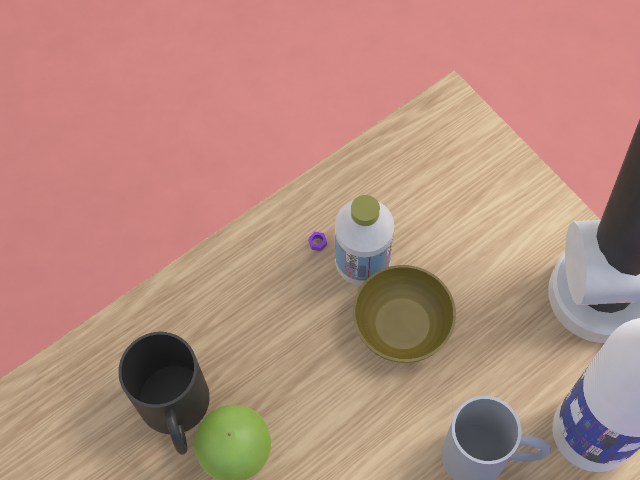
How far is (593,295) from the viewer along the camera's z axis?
1054 millimetres

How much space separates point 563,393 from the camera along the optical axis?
44.41 inches

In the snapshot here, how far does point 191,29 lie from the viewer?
224.5 cm

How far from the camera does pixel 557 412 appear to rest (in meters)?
1.098

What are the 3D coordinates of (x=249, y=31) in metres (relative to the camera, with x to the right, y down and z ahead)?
(-0.152, -0.451, 2.241)

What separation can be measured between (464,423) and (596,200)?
3.539ft

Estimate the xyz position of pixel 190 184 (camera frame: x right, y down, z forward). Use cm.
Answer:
(-26.1, -11.2, 208.9)

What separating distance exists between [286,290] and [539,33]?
126.4 centimetres

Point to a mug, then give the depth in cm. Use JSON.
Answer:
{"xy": [486, 440], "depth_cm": 110.4}

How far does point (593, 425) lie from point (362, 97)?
1.293m

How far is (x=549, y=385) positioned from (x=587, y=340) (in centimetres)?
7.0

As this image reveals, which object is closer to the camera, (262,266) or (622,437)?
(622,437)

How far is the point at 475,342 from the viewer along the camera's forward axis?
1.154 metres

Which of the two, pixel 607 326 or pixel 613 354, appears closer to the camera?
pixel 613 354

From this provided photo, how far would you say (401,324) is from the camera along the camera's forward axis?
45.65 inches

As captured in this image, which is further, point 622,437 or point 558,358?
point 558,358

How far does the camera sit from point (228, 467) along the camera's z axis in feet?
3.410

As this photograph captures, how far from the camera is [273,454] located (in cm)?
110.6

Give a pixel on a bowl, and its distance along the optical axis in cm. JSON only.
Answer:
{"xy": [404, 313], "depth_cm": 116.5}
